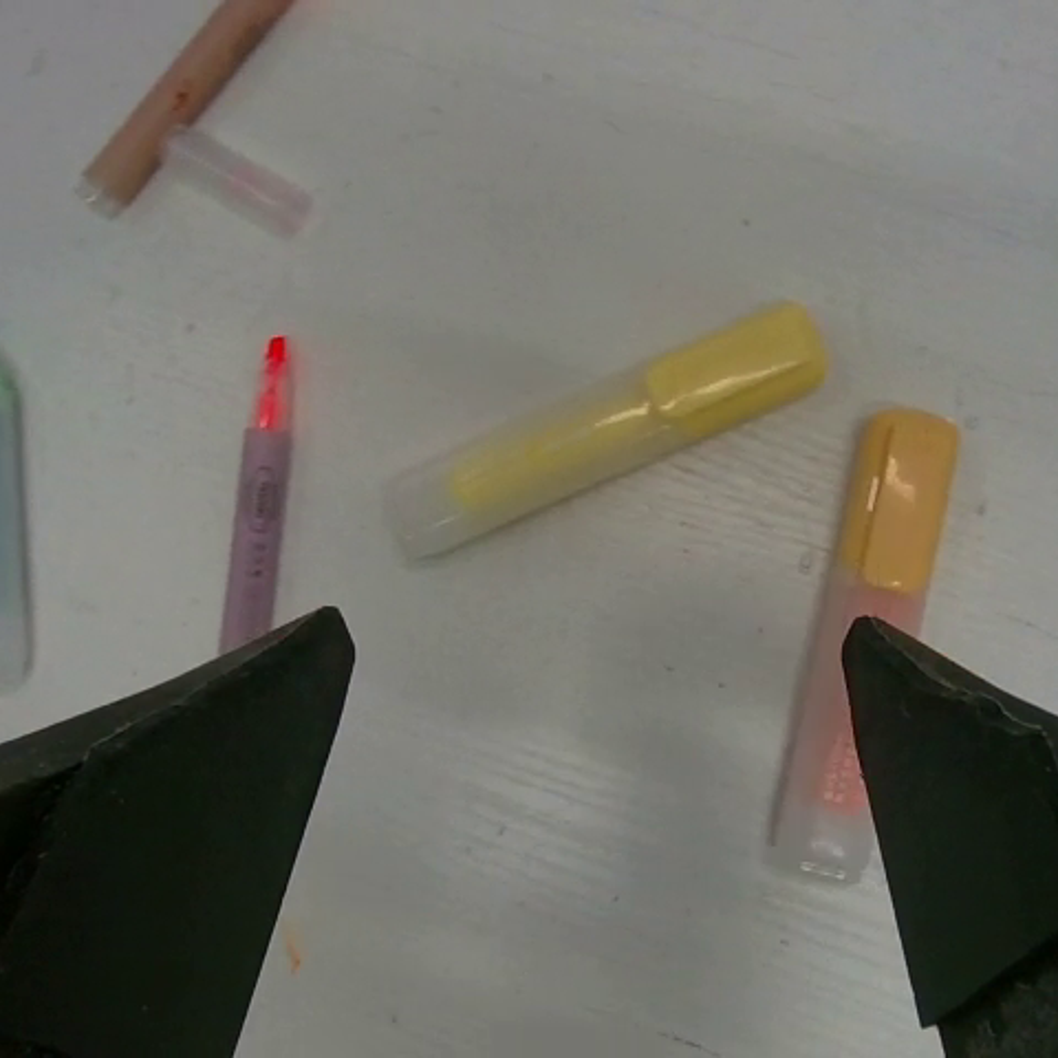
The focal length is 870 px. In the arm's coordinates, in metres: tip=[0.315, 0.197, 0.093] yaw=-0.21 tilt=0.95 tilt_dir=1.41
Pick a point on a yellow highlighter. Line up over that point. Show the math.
Yellow highlighter: pixel (609, 430)
Spot straight below the gripper: (628, 624)
Error right in the image ≈ -0.004 m
Error up in the image ≈ 0.049 m
Image right, in the arm's axes = (cos(yaw), sin(yaw)) = (cos(-0.21), sin(-0.21)) = (0.978, -0.208)
Image up, in the arm's axes = (-sin(yaw), cos(yaw)) = (0.208, 0.978)
Move = error right * image right + error up * image up = -0.004 * (0.978, -0.208) + 0.049 * (0.208, 0.978) = (0.006, 0.049) m
New position = tip + move = (0.315, 0.197) + (0.006, 0.049) = (0.321, 0.246) m
Length of the move = sqrt(0.006^2 + 0.049^2) = 0.049 m
Lined up before moving (within 0.02 m)? 0.049 >= 0.02, so no
